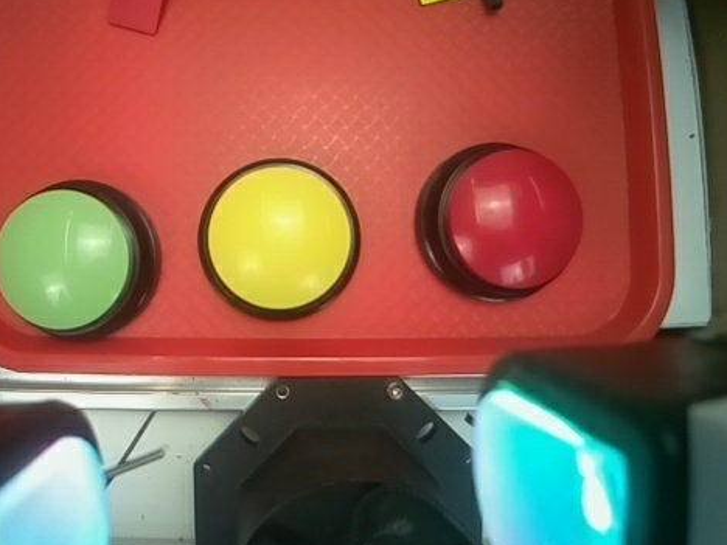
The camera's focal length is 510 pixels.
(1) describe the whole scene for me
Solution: Looking down on a red textured tray with three round buttons in black bases, green on the left, yellow in the middle and red on the right. Bits of a red piece and a yellow and black item show at the top edge. The black gripper mount and its blurry fingers, with a bluish glow, fill the bottom of the frame.
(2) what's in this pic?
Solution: A robot gripper's view of a red tray holding a row of green, yellow and red dome push buttons, with a couple of other items cut off at the top edge.
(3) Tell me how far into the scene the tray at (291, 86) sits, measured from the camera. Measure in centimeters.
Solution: Approximately 27.9 centimetres
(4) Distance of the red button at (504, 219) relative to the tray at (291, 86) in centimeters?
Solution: Approximately 13.5 centimetres
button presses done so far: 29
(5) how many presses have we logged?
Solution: 29 presses have been done so far.
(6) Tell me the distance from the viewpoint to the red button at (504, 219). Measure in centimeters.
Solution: Approximately 26.2 centimetres
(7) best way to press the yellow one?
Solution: Close the gripper and push straight down on the middle of the dome.
